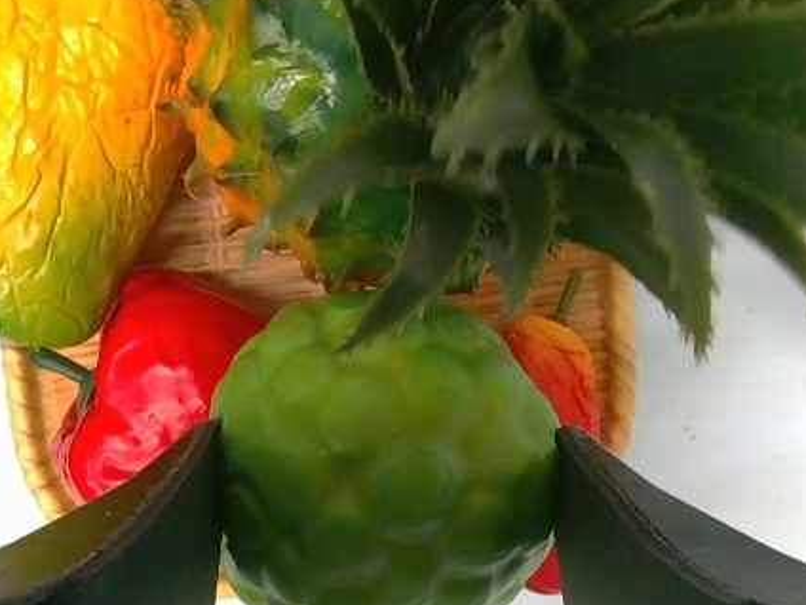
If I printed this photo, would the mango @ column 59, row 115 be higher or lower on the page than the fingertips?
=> In the photo, the mango @ column 59, row 115 appears higher than the fingertips.
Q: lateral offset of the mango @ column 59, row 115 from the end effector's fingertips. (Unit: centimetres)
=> My estimate is 8.3 centimetres to the left.
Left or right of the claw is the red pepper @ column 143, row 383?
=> Confirmed: left.
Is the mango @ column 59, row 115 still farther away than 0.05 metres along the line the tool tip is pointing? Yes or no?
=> Yes
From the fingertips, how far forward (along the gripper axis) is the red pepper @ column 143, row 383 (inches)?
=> Around 1.2 inches forward.
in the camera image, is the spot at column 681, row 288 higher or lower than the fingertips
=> In the camera image, the spot at column 681, row 288 appears higher than the fingertips.
